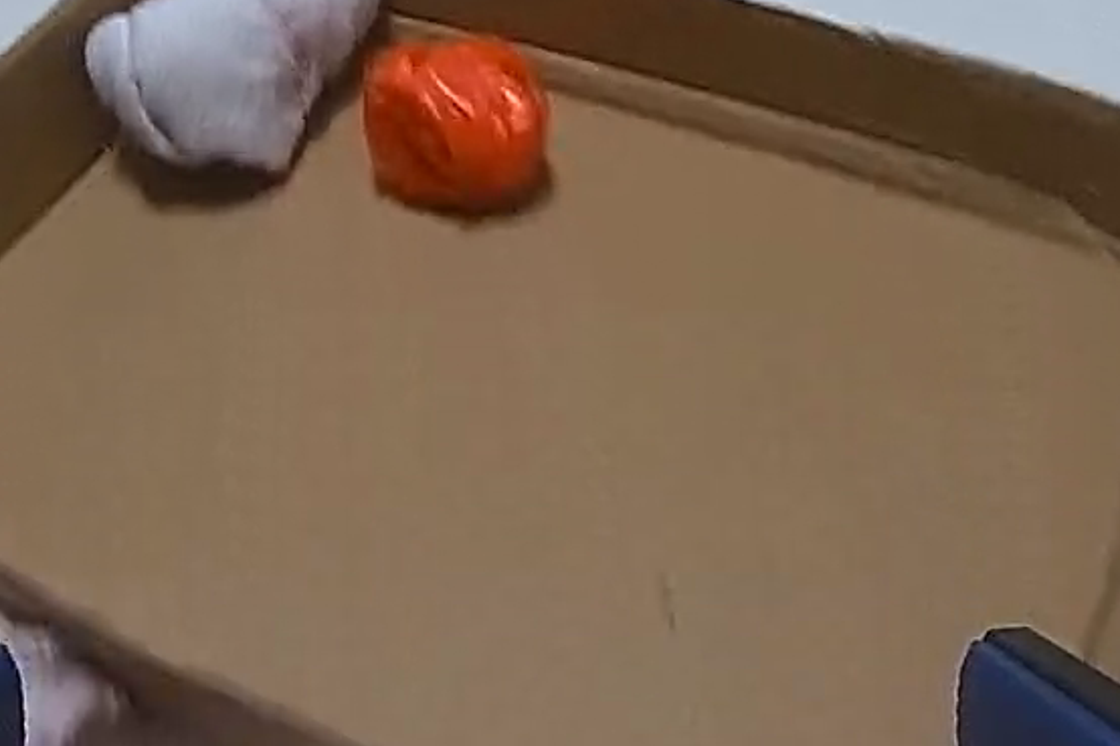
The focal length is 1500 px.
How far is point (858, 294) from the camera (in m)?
0.372
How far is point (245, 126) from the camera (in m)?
0.416
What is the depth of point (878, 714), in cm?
29.3
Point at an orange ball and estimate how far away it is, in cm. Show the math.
Location: (459, 122)
Edge pixels: (362, 128), (548, 128)
Apparent size = 548 - 362 = 186 px
Physical size ~ 5.1 cm
Depth = focal length * physical size / apparent size = 1500 * 5.1 / 186 = 41.1 cm
